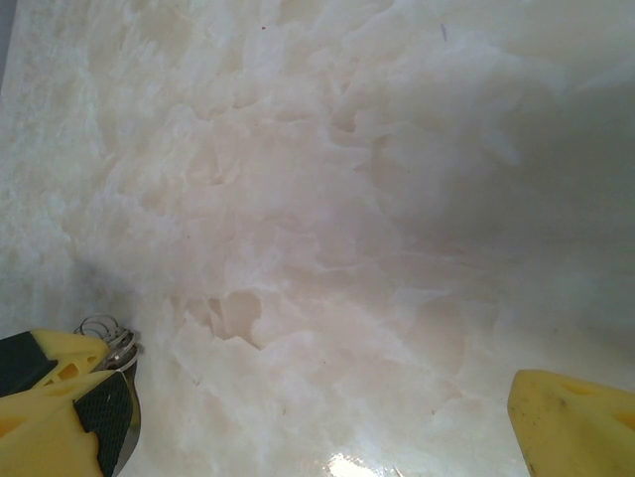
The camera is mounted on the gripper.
Find the distance between the point at (268, 225) and the camera. Give it in centimetres. Digits only.
Answer: 19.6
Find the distance between the point at (575, 109) and the camera. Give it in centimetres. Digits only.
Answer: 12.3
Find the distance between the point at (84, 343) and the camera. Give it in centimetres. Digits only.
Answer: 22.5
Find the distance between the point at (418, 233) and the camera. Give it in centimetres. Digits only.
Answer: 14.9
Find the distance between the point at (41, 224) and the camera. Give it in centimetres. Digits only.
Answer: 37.6
Find the distance between the point at (396, 463) and the camera. Give it in centimetres. Digits only.
Answer: 14.2
Depth of the point at (310, 254) from the viewer? Give it in centimetres. Digits only.
Answer: 17.8
